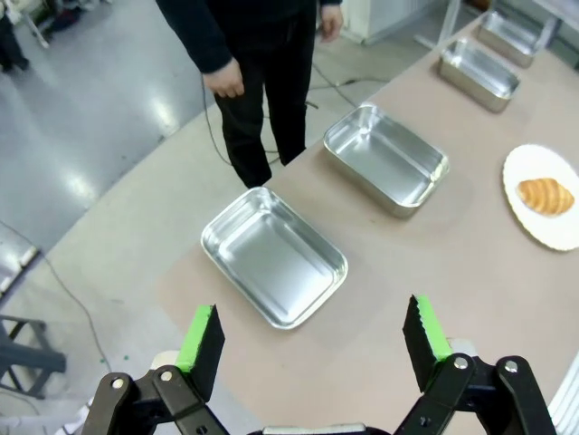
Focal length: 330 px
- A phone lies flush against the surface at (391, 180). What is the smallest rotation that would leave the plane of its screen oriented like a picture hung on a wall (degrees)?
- 88°.
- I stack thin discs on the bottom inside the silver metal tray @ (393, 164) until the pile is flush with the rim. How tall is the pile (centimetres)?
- 5.1 cm.
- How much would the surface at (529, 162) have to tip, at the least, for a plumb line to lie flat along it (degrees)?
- 82°.
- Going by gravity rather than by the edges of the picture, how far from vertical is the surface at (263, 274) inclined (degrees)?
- 89°.
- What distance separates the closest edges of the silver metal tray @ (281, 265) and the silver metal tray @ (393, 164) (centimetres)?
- 9.9 cm.
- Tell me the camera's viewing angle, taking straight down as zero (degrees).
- 26°.
